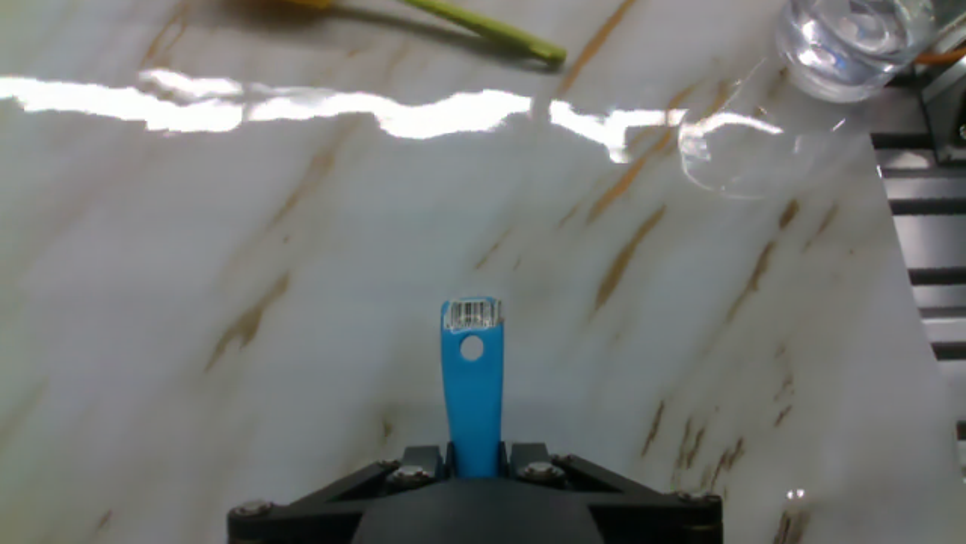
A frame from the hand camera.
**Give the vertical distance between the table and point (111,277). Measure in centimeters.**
Around 0.0 cm.

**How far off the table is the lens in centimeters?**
Around 31.4 cm.

